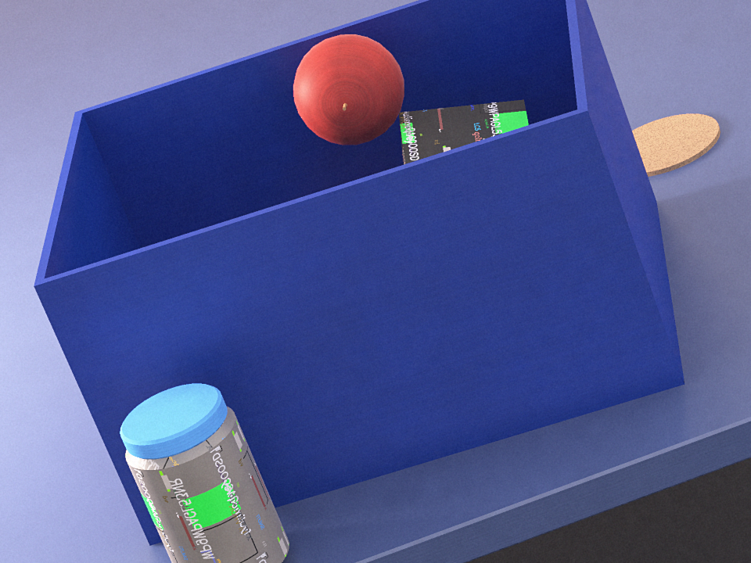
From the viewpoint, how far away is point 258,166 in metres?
2.525

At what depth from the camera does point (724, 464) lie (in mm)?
2214

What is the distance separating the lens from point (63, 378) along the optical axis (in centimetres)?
263.4

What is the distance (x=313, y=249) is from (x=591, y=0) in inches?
31.23

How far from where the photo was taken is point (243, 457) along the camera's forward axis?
220.9 centimetres

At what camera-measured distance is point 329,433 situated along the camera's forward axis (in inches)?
90.34

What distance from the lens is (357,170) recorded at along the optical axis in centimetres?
252.6

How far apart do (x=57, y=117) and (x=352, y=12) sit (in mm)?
304

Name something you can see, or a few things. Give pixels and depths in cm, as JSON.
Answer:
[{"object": "coaster", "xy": [675, 141], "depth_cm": 261.8}]

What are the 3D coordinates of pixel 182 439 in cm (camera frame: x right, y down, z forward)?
(-12.9, 10.5, 217.7)

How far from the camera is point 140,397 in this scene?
228.4cm

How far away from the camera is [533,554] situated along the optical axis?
3512 millimetres

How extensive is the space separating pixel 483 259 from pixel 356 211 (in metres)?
0.094

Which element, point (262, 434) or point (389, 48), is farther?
point (389, 48)

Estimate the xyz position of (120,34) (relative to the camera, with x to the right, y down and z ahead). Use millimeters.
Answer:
(-259, -250, 3306)

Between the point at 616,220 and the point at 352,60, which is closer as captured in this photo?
the point at 616,220

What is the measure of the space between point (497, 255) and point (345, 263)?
10.4 centimetres
